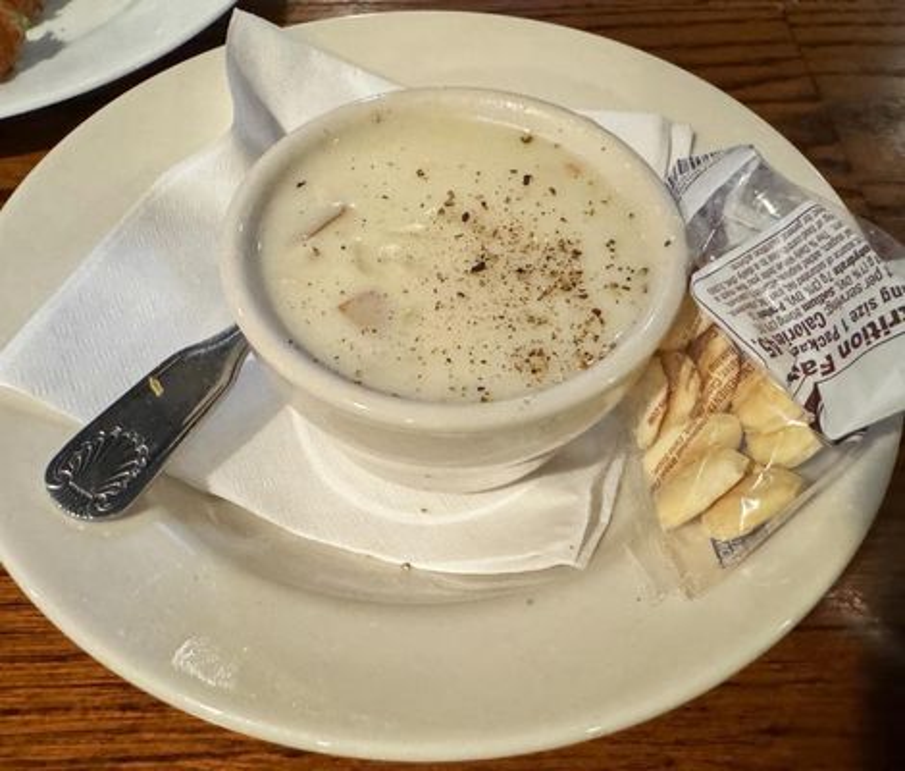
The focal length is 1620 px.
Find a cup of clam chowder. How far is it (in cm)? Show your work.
Pixel: (453, 278)
Endpoints: (222, 270), (684, 286)
Apparent span = √((684 − 222)² + (286 − 270)²) = 462 px
True span ≈ 10.4 cm
Depth = focal length × true span ÷ apparent span = 1620 × 10.4 ÷ 462 = 36.5 cm
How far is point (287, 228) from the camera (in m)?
0.371
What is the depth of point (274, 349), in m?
0.339
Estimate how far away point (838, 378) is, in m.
0.343
